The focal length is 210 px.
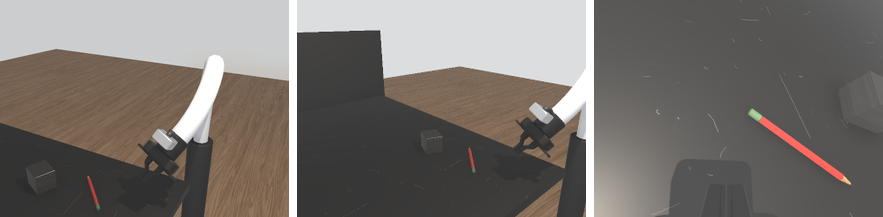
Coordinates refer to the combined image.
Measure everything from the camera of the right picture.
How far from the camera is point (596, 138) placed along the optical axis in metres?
0.159

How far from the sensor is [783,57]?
310 millimetres

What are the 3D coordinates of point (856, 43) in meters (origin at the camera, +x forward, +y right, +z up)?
(0.438, 0.242, 0.133)

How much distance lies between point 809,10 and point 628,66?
36.4cm

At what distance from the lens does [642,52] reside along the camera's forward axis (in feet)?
0.682

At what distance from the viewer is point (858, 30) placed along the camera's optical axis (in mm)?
473

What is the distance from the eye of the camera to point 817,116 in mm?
286

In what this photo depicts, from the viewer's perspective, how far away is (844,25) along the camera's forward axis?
1.491ft

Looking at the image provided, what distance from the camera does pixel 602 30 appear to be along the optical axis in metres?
0.198

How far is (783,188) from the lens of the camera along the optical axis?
0.709 feet

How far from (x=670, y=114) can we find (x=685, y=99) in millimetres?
24

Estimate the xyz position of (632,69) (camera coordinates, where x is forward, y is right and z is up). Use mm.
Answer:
(195, -103, 38)

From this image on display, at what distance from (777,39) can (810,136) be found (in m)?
0.154

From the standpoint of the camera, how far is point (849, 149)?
28.7 cm

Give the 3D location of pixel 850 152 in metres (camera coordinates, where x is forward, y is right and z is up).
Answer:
(0.285, 0.147, -0.057)
